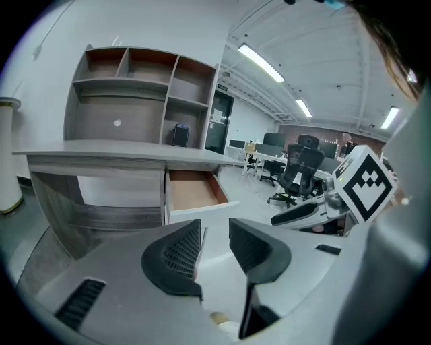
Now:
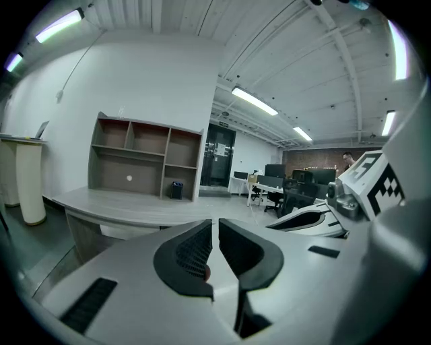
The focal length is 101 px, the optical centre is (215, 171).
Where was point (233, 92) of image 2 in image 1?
[240, 49]
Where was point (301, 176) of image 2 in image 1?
[308, 141]
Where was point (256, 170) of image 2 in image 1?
[252, 141]
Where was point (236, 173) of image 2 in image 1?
[232, 142]
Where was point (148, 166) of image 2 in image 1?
[144, 106]
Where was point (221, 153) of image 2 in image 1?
[217, 120]
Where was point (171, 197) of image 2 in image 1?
[173, 143]
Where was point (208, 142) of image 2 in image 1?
hidden
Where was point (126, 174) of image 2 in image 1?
[115, 118]
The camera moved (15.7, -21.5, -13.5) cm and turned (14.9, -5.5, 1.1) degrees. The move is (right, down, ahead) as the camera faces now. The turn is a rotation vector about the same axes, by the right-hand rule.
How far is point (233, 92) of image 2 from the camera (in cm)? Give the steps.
Match in image 1: (240, 49)
Lens distortion: too large to triangulate
Estimated depth ≈ 158.7 cm
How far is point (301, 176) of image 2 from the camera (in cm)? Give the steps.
Match in image 1: (308, 141)
Lens distortion: too large to triangulate
Estimated depth ≈ 109.0 cm
